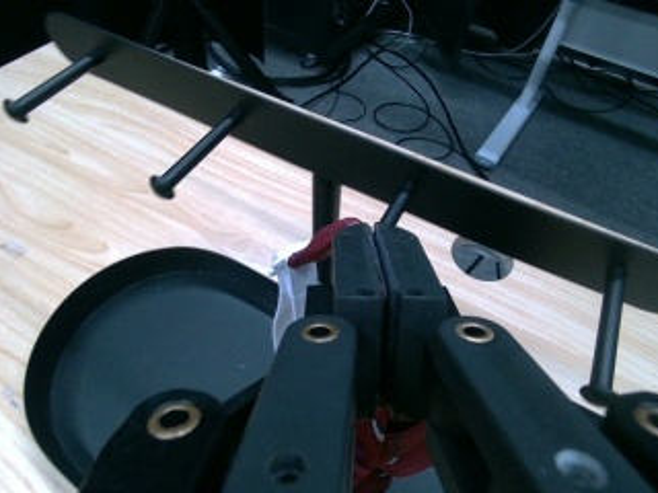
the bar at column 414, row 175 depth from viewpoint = 139 mm
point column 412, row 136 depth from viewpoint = 1448 mm
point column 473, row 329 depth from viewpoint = 74 mm
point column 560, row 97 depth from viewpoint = 1591 mm
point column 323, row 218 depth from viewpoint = 186 mm
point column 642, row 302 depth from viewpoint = 133 mm
